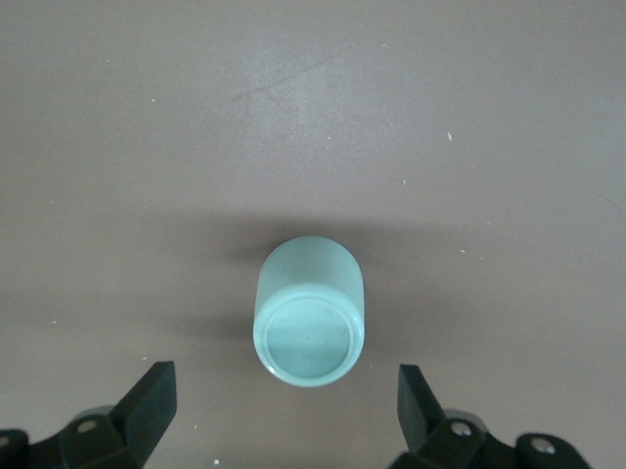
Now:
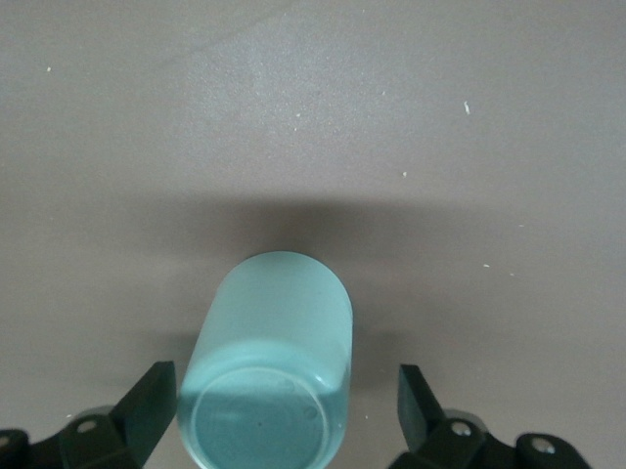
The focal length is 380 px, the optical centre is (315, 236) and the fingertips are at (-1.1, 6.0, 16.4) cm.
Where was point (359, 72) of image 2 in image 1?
[374, 109]
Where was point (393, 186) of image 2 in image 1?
[395, 190]
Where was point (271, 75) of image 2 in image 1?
[311, 109]
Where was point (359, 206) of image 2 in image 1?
[369, 209]
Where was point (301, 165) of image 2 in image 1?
[330, 173]
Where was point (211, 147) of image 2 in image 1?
[265, 158]
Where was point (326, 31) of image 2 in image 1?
[351, 80]
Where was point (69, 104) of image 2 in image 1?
[165, 125]
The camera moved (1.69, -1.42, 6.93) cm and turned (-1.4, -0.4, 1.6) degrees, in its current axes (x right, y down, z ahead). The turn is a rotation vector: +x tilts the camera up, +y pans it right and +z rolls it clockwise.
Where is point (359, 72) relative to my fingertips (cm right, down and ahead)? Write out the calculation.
Same point in image 1: (374, 109)
Lens distortion: small
With the camera's turn undone = (374, 109) rotated by (1.4, 0.4, -1.6) degrees = (374, 97)
Disparity in y = 97 − 72 = 25 px
Pixels from centre = 97 − 236 = -139 px
Depth = (focal length × move down − pixels from centre × move ahead) / disparity = (380 × (-1.42) − (-139) × 6.93) / 25 = (-539.6 − (-963.27)) / 25 = 423.67 / 25 = 16.9 cm
Right of the camera = (x − centre x) × depth / focal length = (359 − 315) × 16.9 / 380 = 2.0 cm
Down from the camera = (y − centre y) × depth / focal length = (72 − 236) × 16.9 / 380 = -7.3 cm
Offset = (right, down, depth) − fingertips = (2.0, -7.3, 16.9) − (-1.1, 6.0, 16.4) = (3.1, -13.3, 0.5) cm
Would closing now pinch that exact spot? no
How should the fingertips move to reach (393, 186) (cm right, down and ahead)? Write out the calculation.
Same point in image 1: (395, 190)
Lens distortion: small
With the camera's turn undone = (395, 190) rotated by (1.4, 0.4, -1.6) degrees = (397, 178)
Disparity in y = 178 − 186 = -8 px, too small to triangulate
Depth ≈ 18.6 cm
Right of the camera = (x − centre x) × depth / focal length = (393 − 315) × 18.6 / 380 = 3.8 cm
Down from the camera = (y − centre y) × depth / focal length = (186 − 236) × 18.6 / 380 = -2.4 cm
Offset = (right, down, depth) − fingertips = (3.8, -2.4, 18.6) − (-1.1, 6.0, 16.4) = (4.9, -8.4, 2.2) cm
Would closing now pinch that exact spot? no
